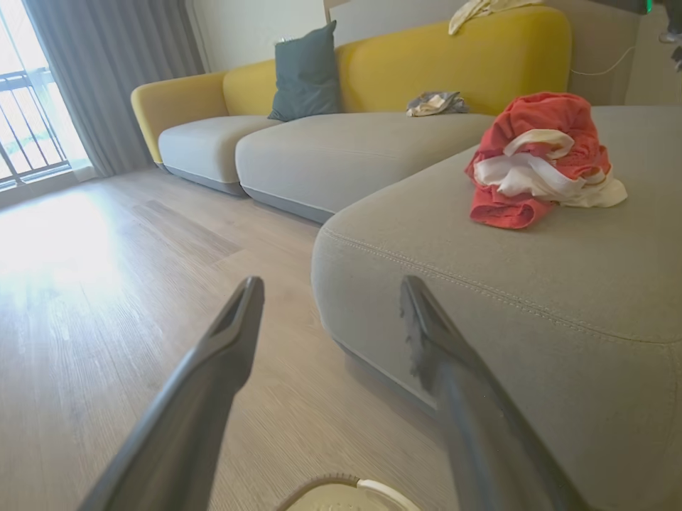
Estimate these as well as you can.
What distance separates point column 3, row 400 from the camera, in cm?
81.5 cm.
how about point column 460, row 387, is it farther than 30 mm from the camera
Yes.
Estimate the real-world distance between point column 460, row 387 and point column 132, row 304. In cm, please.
124.4 cm.
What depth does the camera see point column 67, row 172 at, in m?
2.886 m.
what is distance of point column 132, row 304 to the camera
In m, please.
1.100 m.
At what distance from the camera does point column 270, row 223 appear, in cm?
150.1 cm.
